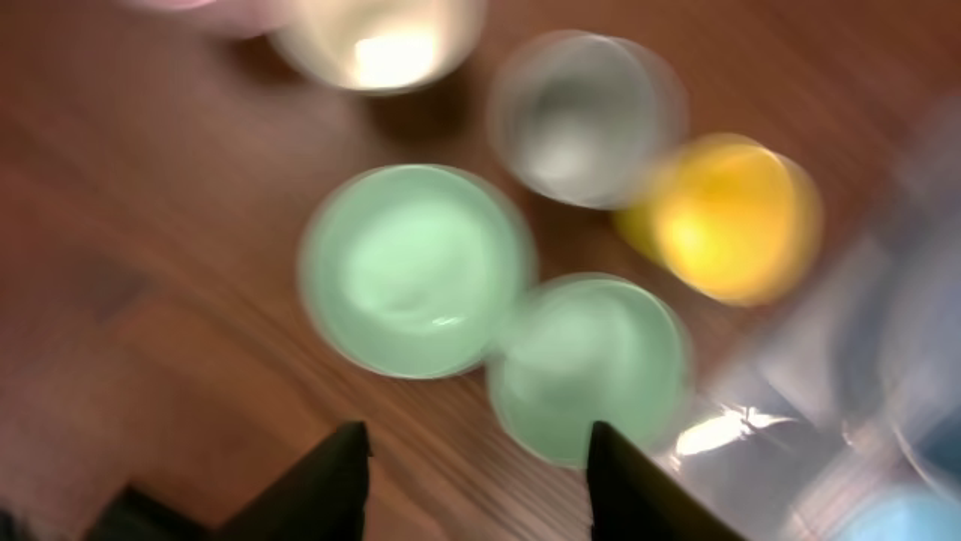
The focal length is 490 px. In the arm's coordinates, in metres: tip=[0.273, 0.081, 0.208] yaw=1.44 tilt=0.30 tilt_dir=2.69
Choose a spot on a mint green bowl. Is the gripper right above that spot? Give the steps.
Mint green bowl: pixel (415, 248)
Spot straight below the gripper: (446, 266)
Error right in the picture ≈ -0.020 m
Error up in the picture ≈ 0.012 m
Picture right, in the arm's axes = (cos(yaw), sin(yaw)) = (cos(1.44), sin(1.44)) = (0.130, 0.991)
Picture up, in the arm's axes = (-sin(yaw), cos(yaw)) = (-0.991, 0.130)
Move = error right × picture right + error up × picture up = -0.020 × (0.130, 0.991) + 0.012 × (-0.991, 0.130) = (-0.014, -0.018) m
New position = tip + move = (0.273, 0.081) + (-0.014, -0.018) = (0.259, 0.063) m
Length of the move = √((-0.014)² + (-0.018)²) = 0.023 m
Lined up (within 0.02 m)? 0.023 ≥ 0.02, so no
